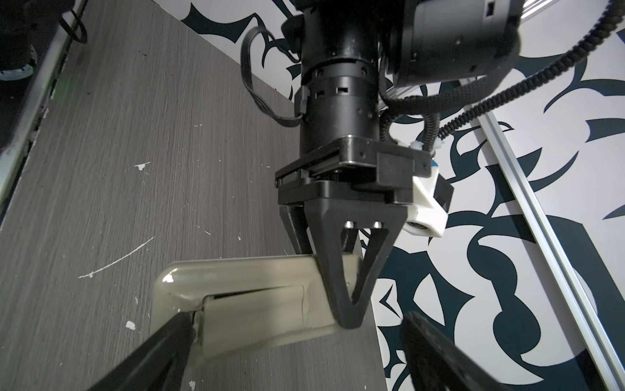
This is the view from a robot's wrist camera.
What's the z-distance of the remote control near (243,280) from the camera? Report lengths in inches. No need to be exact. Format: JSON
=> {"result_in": 4}
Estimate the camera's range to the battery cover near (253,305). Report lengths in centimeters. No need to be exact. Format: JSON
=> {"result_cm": 11}
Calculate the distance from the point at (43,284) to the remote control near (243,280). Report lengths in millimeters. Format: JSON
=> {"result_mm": 250}
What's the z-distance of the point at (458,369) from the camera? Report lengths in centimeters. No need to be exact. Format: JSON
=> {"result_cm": 6}
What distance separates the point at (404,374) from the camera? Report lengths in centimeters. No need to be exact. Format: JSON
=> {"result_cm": 59}
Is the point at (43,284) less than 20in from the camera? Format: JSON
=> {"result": true}
